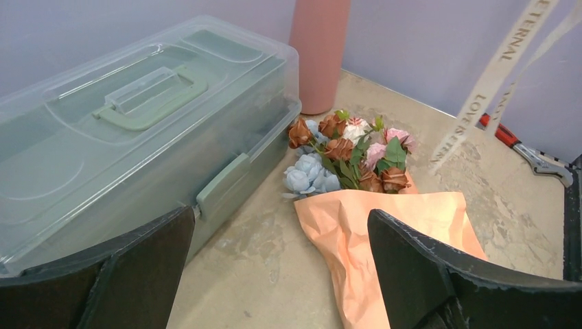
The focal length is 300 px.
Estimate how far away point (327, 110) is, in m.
0.676
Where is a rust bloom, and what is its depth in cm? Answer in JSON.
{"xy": [340, 147], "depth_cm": 45.8}
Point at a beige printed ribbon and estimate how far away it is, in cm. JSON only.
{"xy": [556, 32], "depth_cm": 56.3}
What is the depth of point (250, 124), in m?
0.401
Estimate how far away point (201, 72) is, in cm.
36.7
